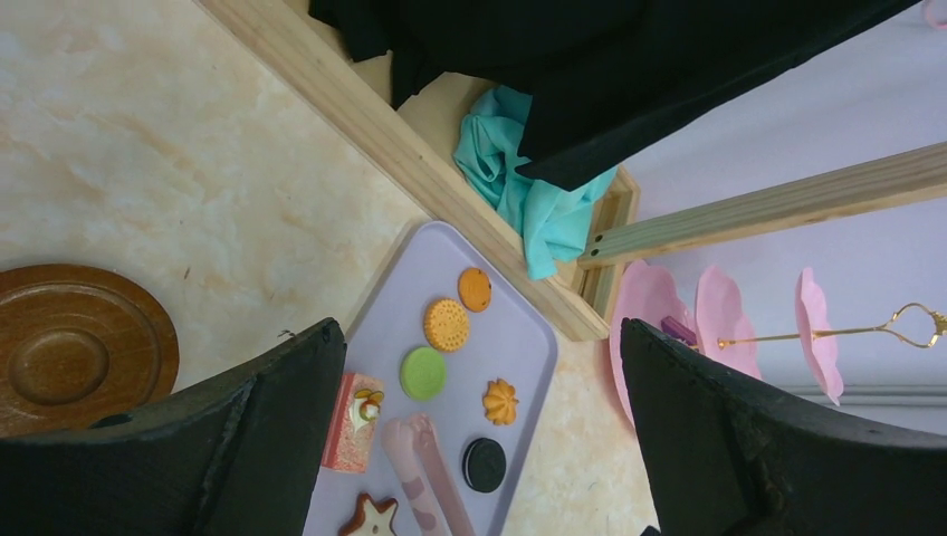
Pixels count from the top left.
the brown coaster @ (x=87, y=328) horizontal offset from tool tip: left 21.9 centimeters
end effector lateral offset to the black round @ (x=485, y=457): right 0.3 centimeters
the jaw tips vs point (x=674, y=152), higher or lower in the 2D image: lower
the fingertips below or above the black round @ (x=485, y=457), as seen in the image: above
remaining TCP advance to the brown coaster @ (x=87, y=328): 6.3 centimeters
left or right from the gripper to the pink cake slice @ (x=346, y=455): left
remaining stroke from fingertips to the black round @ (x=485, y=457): 6.9 centimeters
